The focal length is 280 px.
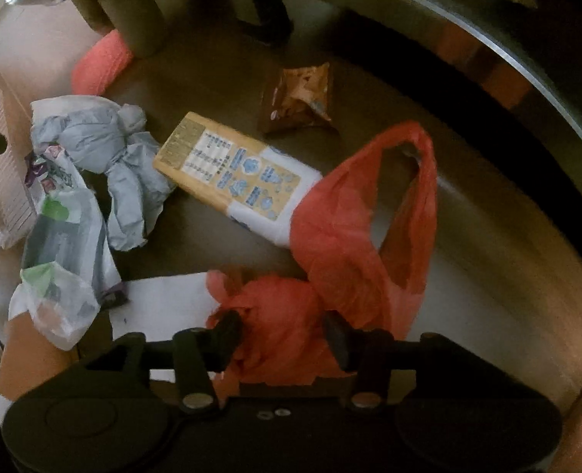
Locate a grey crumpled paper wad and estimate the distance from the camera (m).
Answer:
[112, 152], 0.184 m

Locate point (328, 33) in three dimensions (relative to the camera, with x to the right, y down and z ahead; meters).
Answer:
(0.034, -0.183, 0.210)

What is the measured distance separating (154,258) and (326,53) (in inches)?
8.92

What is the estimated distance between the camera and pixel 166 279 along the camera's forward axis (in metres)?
0.213

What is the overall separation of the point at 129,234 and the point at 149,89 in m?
0.152

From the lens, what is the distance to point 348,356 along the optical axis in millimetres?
88

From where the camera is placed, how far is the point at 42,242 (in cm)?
15.5

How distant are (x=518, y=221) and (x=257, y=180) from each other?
8.14 inches

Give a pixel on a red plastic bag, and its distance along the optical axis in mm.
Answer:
(346, 235), 134 mm

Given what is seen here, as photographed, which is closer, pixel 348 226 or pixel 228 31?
pixel 348 226

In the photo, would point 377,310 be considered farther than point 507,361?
No

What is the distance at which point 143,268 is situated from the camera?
21.7 cm

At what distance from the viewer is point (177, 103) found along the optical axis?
22.4 cm

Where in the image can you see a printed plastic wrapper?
[63,235]

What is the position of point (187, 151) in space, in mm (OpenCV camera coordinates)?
(-68, -57, 175)

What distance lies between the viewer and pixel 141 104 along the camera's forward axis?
23.1 cm

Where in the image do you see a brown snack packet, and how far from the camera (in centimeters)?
(300, 98), 19.4 centimeters

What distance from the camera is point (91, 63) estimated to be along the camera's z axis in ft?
0.773

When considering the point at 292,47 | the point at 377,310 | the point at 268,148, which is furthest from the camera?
the point at 292,47

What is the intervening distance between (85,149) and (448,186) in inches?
10.96

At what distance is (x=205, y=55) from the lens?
0.738 feet
